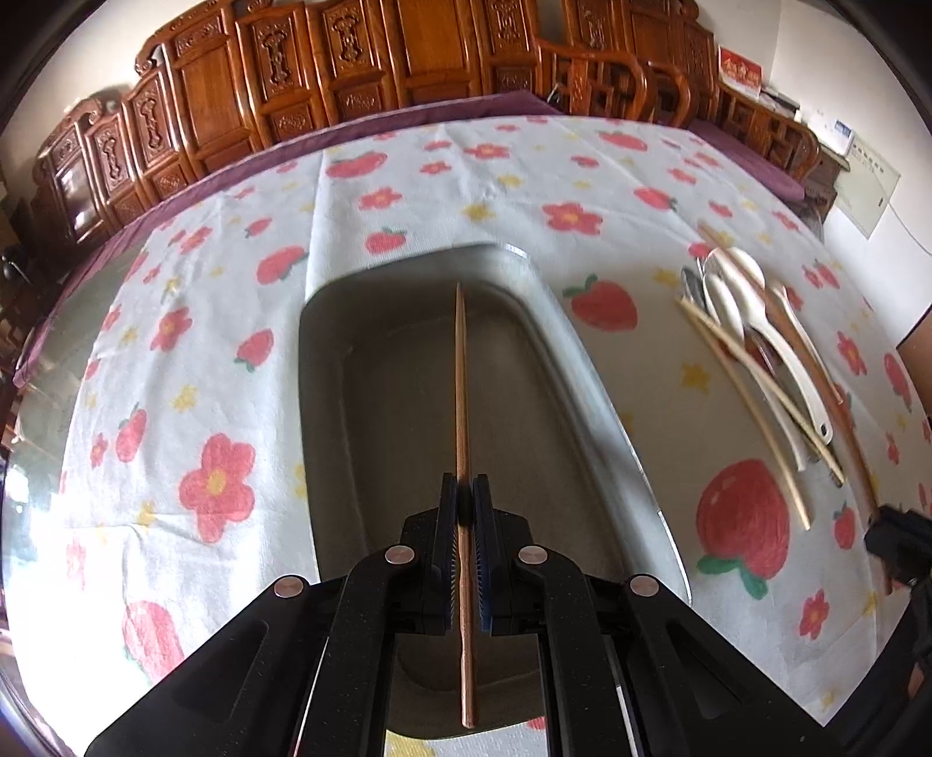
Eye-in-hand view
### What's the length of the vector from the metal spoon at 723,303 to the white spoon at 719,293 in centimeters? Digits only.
0.8

